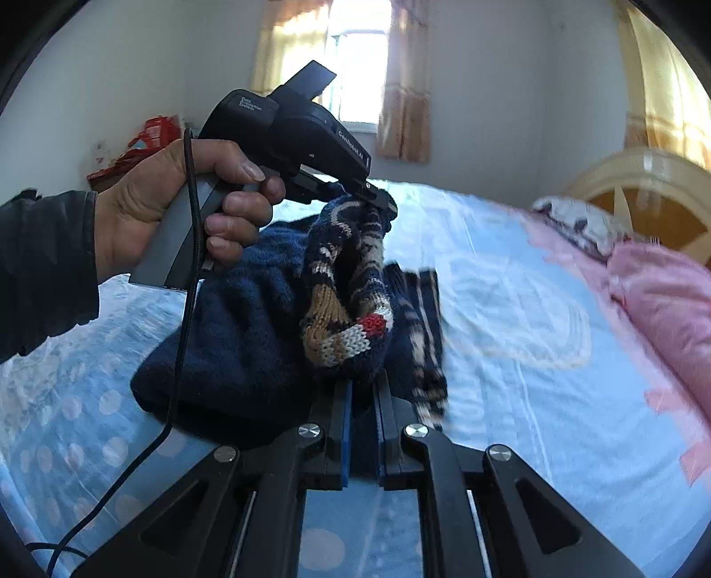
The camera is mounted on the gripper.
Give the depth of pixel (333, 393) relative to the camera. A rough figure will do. 10 cm
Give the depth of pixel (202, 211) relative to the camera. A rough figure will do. 13 cm
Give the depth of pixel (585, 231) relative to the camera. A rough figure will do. 68 cm
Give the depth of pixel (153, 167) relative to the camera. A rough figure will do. 10 cm
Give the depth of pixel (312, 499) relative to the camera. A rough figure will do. 13 cm
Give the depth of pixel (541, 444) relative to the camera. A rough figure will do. 16 cm
